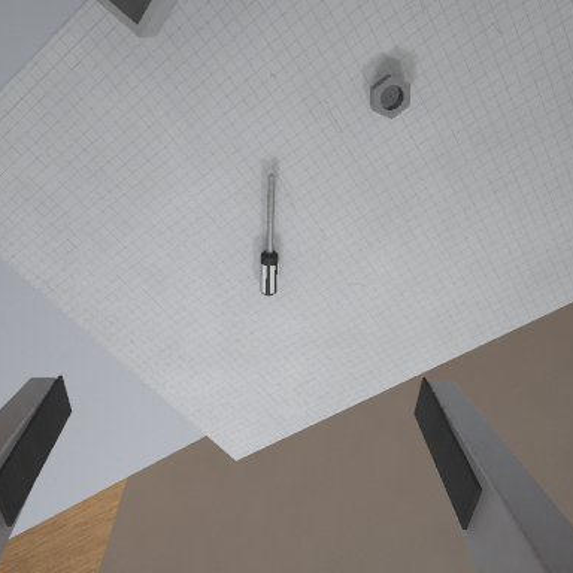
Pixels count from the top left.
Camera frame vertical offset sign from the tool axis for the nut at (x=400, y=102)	up
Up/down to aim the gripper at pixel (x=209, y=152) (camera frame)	up
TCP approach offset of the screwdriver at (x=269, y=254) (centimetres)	26
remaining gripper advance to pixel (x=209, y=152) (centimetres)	27
